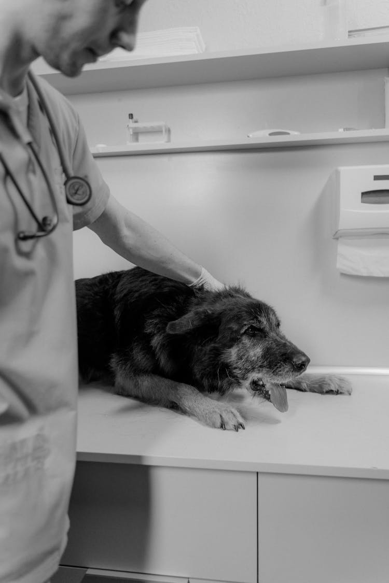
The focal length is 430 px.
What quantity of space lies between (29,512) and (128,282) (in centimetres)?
85

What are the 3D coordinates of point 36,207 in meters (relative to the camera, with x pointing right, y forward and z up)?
(-0.22, 0.59, 0.12)

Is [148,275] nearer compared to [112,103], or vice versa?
[148,275]

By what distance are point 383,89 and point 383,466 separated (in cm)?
125

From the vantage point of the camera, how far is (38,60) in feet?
5.08

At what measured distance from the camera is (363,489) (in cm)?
75

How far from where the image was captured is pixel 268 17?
5.03 ft

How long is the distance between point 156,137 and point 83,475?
3.79 feet

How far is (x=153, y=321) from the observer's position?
1243mm

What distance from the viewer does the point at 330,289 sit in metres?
1.50

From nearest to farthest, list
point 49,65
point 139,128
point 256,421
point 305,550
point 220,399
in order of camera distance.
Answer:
point 49,65 < point 305,550 < point 256,421 < point 220,399 < point 139,128

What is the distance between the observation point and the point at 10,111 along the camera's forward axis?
543 millimetres

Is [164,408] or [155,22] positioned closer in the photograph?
[164,408]

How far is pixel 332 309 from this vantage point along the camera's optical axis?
1.51 meters

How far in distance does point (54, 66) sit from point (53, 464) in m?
0.52

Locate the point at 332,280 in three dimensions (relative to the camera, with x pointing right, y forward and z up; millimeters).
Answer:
(483, 1498, 38)

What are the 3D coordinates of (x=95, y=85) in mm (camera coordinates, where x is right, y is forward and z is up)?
(-365, 1570, 760)

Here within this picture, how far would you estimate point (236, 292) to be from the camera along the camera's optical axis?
1.32 meters

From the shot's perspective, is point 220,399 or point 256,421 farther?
point 220,399

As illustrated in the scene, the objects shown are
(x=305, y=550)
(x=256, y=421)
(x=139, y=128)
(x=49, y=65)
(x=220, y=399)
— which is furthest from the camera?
(x=139, y=128)

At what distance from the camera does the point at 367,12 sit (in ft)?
4.88

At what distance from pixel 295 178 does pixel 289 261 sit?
0.29 metres

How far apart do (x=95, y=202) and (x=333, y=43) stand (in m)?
0.96
